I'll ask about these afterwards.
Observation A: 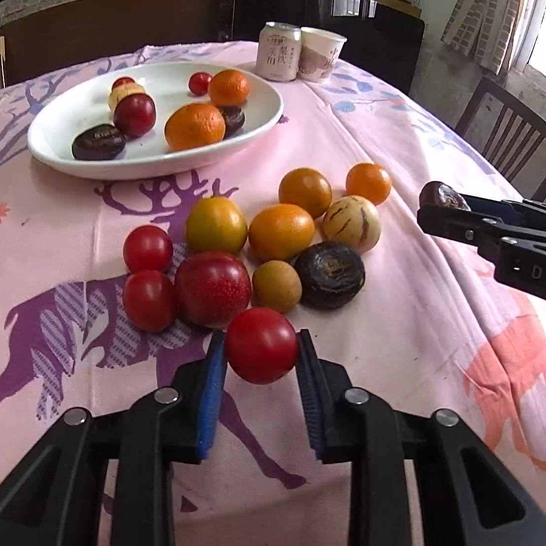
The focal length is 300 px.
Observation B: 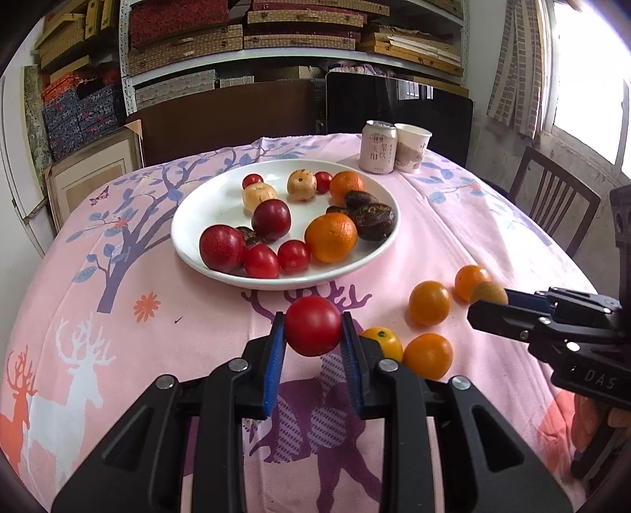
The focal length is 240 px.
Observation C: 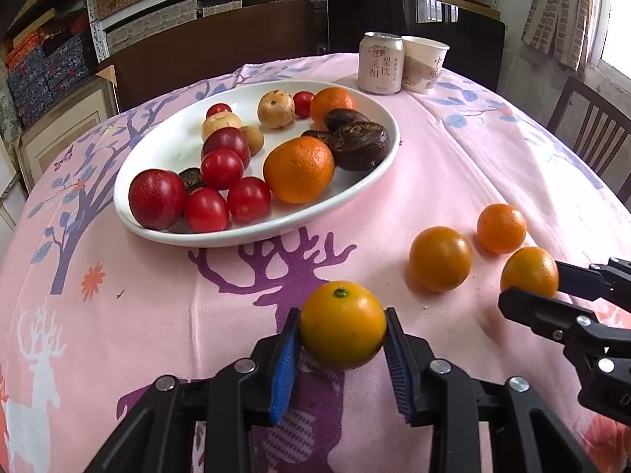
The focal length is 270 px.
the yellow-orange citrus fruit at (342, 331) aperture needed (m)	0.036
